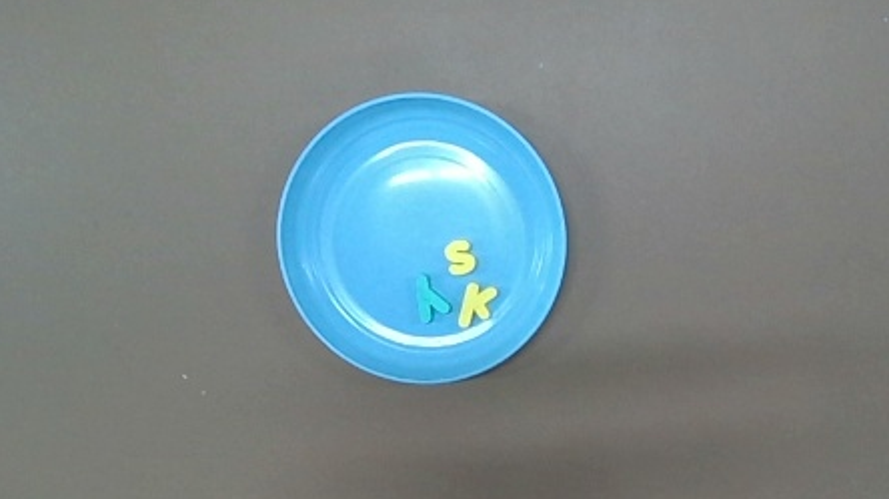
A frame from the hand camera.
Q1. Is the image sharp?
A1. No, it's slightly soft and grainy, though the main shapes are clear.

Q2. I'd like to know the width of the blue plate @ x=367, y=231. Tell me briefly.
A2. About 19.9 cm.

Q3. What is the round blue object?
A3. A plate or shallow dish

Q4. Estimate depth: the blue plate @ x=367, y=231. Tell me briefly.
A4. It's about 54.4 cm away.

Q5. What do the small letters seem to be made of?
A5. Plastic or foam

